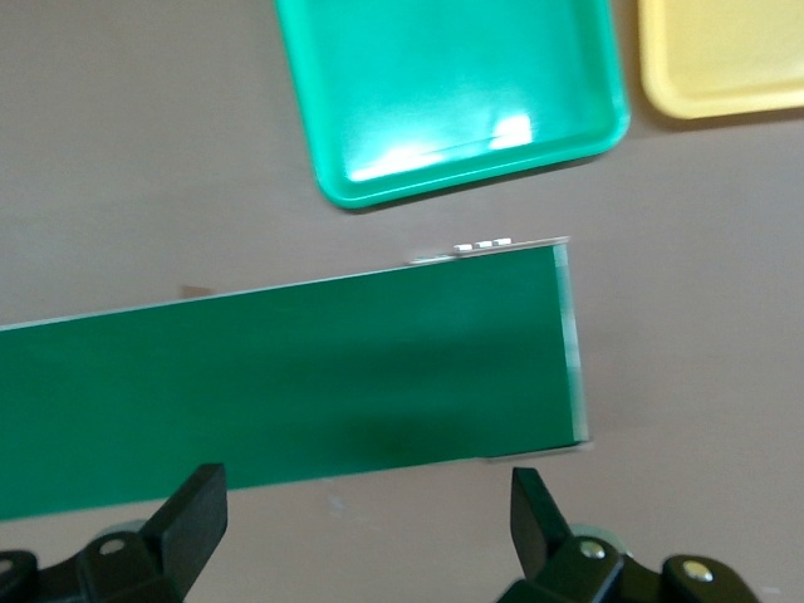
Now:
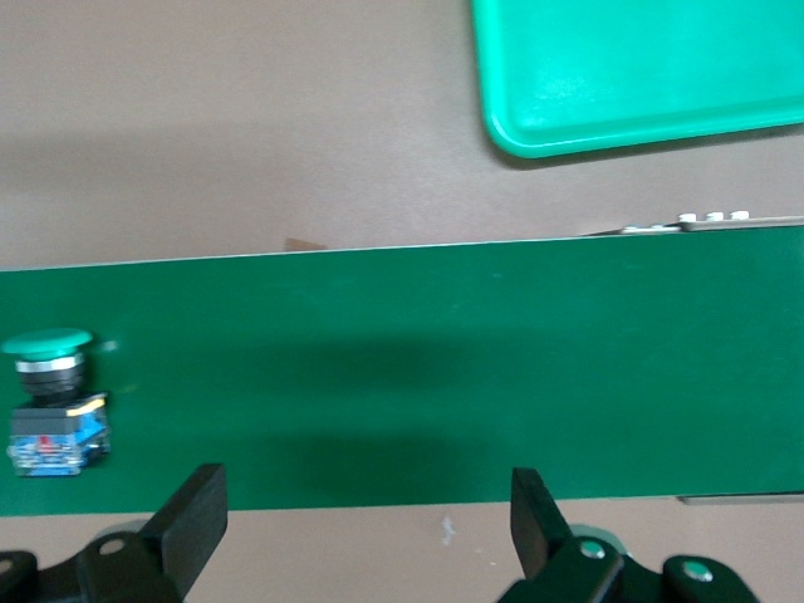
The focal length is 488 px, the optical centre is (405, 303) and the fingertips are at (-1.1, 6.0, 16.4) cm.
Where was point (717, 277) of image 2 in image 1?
[488, 290]
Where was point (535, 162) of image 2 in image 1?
[364, 209]
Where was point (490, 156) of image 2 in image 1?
[331, 207]
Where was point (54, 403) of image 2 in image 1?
out of view
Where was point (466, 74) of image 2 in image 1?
[305, 145]
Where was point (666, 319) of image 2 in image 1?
[455, 325]
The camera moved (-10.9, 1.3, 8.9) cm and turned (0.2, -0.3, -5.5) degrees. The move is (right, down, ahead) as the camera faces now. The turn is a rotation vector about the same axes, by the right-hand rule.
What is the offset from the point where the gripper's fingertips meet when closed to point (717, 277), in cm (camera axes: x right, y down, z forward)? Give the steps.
Match in image 1: (488, 290)
Lens distortion: small
Corrected for the turn = (488, 290) rotated by (-0.2, 0.3, 5.5) degrees = (491, 300)
Parallax in x = 491 - 717 = -226 px
Pixels from centre = 491 - 405 = 86 px
Depth = (focal length · move right - pixels from centre · move ahead) / parallax = (488 · (-10.9) - 86 · 8.9) / (-226) = (-5319.2 - 765.4) / (-226) = -6084.6 / (-226) = 26.9 cm
Right of the camera ≈ 17.5 cm
Down from the camera ≈ -1.5 cm
Offset = (right, down, depth) - fingertips = (17.5, -1.5, 26.9) - (-1.1, 6.0, 16.4) = (18.6, -7.5, 10.5) cm
Would the fingertips close on that exact spot? no
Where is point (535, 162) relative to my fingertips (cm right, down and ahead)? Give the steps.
Match in image 1: (364, 209)
Lens distortion: small
Corrected for the turn = (364, 209) rotated by (-0.2, 0.3, 5.5) degrees = (376, 207)
Parallax in x = 376 - 535 = -159 px
Pixels from centre = 376 - 405 = -29 px
Depth = (focal length · move right - pixels from centre · move ahead) / parallax = (488 · (-10.9) - (-29) · 8.9) / (-159) = (-5319.2 - (-258.1)) / (-159) = -5061.1 / (-159) = 31.8 cm
Right of the camera = (x - centre x) · depth / focal length = (535 - 405) · 31.8 / 488 = 8.5 cm
Down from the camera = (y - centre y) · depth / focal length = (162 - 303) · 31.8 / 488 = -9.2 cm
Offset = (right, down, depth) - fingertips = (8.5, -9.2, 31.8) - (-1.1, 6.0, 16.4) = (9.6, -15.2, 15.4) cm
Would the fingertips close on that exact spot? no
